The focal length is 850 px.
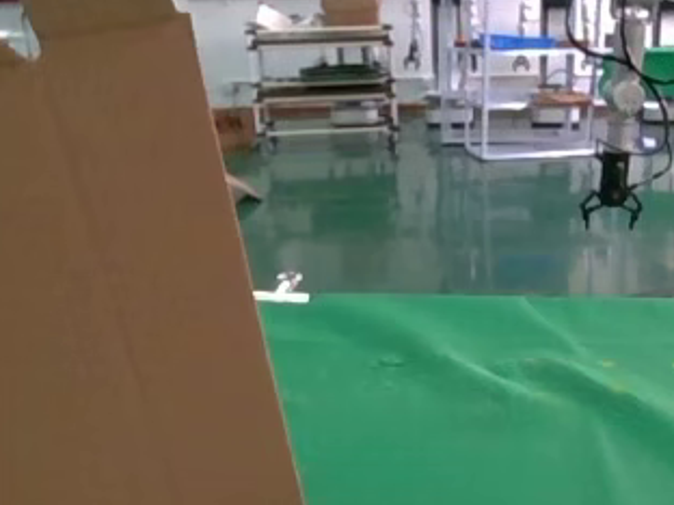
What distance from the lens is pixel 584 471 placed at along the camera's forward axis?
1.724 ft

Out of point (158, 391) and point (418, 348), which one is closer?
point (158, 391)

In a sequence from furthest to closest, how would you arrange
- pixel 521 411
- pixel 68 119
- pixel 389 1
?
pixel 389 1 > pixel 521 411 > pixel 68 119

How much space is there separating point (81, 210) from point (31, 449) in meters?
0.093

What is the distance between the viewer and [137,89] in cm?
31.8

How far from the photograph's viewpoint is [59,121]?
31.5 cm

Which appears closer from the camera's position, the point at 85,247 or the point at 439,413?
the point at 85,247

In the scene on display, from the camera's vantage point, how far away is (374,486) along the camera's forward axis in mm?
530

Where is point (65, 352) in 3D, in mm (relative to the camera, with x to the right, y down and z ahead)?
(-100, 38, 330)

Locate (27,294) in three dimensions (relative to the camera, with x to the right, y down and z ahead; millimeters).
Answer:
(-110, 16, 324)

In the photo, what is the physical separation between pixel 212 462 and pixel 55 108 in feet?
0.477

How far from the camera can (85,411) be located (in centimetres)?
33.5

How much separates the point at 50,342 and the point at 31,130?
0.248 feet

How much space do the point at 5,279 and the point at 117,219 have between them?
0.145ft

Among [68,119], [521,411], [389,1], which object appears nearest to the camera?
[68,119]

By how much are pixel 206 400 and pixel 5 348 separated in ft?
0.243

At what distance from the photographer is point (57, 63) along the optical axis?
31.1 centimetres

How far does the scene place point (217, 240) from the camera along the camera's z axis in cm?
33.4

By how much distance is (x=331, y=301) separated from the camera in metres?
0.879

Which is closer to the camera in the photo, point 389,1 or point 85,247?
point 85,247

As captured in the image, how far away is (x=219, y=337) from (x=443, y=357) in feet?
1.337

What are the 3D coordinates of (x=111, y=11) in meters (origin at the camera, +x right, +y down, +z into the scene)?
(-0.074, -0.079, 0.309)

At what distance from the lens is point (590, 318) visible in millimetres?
781
